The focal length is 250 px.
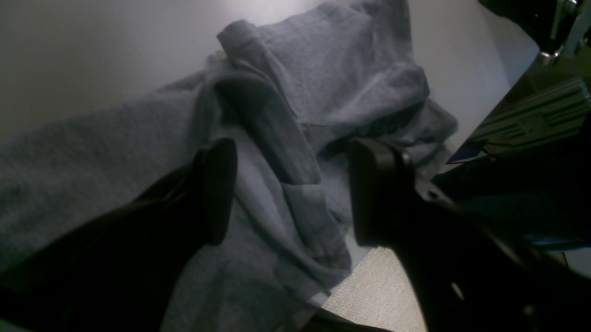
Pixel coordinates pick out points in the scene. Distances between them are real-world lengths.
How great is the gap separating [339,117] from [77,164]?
193 millimetres

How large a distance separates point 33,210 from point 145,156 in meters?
0.063

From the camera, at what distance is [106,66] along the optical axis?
0.179m

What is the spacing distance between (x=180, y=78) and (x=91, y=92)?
0.060 meters

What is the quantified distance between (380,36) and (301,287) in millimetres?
278

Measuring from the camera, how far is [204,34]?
21.8 centimetres

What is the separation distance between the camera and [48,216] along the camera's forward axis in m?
0.138

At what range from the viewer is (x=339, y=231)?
0.709 feet

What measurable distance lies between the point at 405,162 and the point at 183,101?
0.170 m

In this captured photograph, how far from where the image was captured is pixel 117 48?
0.185 m

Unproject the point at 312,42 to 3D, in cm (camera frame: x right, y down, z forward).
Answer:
(1.2, -12.9, 25.4)

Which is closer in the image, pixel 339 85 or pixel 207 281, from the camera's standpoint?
pixel 207 281

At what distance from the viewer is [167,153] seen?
0.574 ft

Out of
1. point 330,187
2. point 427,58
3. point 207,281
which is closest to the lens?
point 207,281

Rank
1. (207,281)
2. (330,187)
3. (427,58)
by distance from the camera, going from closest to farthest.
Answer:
1. (207,281)
2. (330,187)
3. (427,58)

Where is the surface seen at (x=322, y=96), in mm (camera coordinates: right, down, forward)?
(20, -68, 234)

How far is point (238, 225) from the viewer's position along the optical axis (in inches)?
7.32

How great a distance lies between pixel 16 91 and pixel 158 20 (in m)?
0.108

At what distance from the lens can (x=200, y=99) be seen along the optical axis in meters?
0.191

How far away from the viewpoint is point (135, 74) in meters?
0.187

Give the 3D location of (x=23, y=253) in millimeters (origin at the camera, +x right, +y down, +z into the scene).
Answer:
(-150, 46, 132)

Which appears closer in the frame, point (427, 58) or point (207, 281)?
point (207, 281)

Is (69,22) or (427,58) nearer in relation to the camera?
(69,22)
